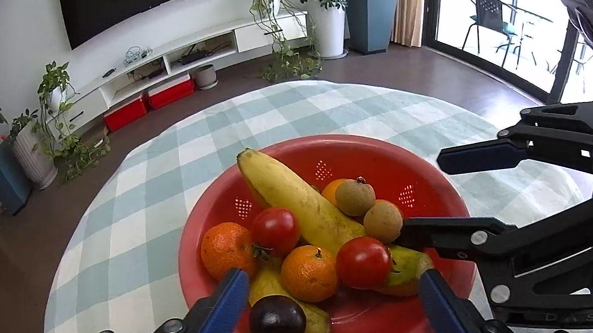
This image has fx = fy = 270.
- If you crop this photo a little at a time from the bottom edge, which of the banana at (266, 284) or the brown round fruit at (354, 197) gets cut off first?
= the banana
- Suppose someone mistakenly exchanged the positions of the banana and the red tomato at (363, 259). Would the banana end up on the right or left of the red tomato at (363, 259) from this camera's view?
= right
- To separate the red tomato at (363, 259) from the banana by inserting the gripper between them, on which side of the red tomato at (363, 259) does it enter in the image, left or right?
= left
- If the image is revealed gradually from the bottom up, which of the red tomato at (363, 259) or the brown round fruit at (354, 197) appears last?
= the brown round fruit
